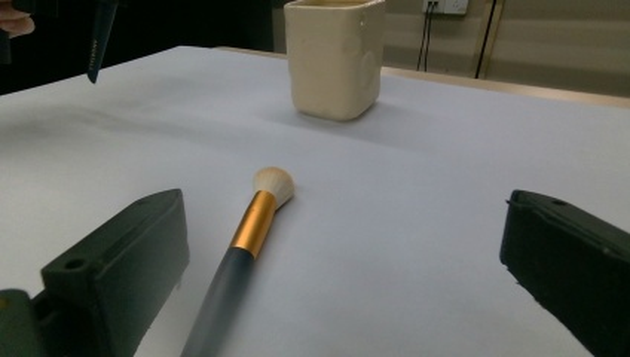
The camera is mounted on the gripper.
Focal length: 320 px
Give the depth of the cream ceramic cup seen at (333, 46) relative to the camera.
11.4 inches from the camera.
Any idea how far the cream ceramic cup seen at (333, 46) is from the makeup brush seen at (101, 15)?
I get 8.8 inches.
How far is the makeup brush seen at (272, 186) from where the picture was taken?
It's roughly 8.5 inches from the lens.
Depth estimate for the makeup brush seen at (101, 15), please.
Estimated at 12.0 inches.
